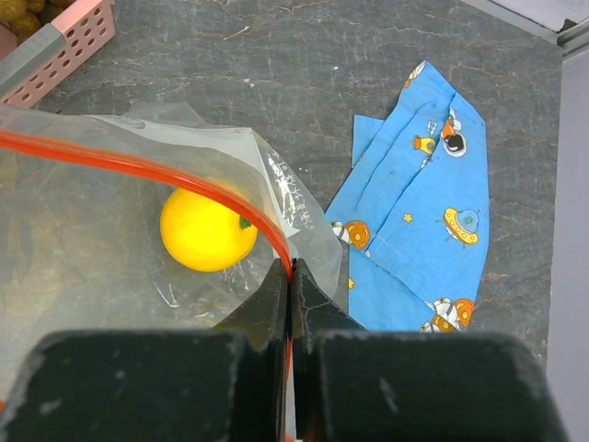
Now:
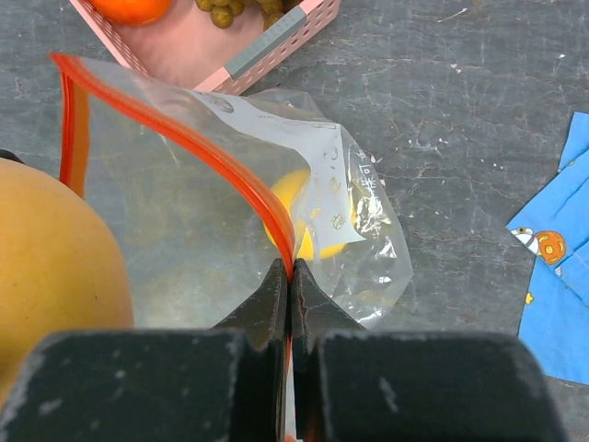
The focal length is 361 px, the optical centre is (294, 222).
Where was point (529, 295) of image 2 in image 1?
[350, 280]
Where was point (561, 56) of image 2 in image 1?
[335, 68]
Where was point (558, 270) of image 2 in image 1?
[367, 252]
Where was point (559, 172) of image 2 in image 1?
[352, 168]
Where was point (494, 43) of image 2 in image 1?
[279, 58]
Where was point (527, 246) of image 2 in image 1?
[340, 237]
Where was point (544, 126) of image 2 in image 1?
[334, 129]
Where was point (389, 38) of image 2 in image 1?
[178, 56]
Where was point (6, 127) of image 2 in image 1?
out of view
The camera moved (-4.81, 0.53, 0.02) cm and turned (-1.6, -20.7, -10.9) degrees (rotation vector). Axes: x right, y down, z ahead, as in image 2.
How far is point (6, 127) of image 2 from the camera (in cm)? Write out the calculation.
In image 1: out of view, so can't triangulate
Depth ≈ 38.2 cm
